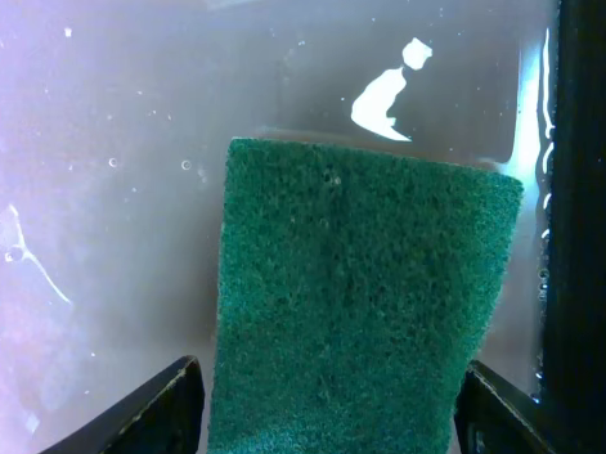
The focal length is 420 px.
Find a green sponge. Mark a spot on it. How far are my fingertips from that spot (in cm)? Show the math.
Where the fingertips would meet: pixel (326, 380), depth ≈ 9.5 cm
Green sponge: pixel (366, 233), depth ≈ 7.8 cm
Forward = object depth − fingertip depth = 7.8 − 9.5 = -1.7 cm
Right of the fingertips ≈ 0.7 cm
Down from the fingertips ≈ -3.4 cm
Total distance = √(forward² + right² + down²) = √((-1.7)² + 0.7² + (-3.4)²) = 3.9 cm
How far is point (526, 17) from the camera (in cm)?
9.6
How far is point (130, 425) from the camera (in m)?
0.064
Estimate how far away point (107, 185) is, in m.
0.106
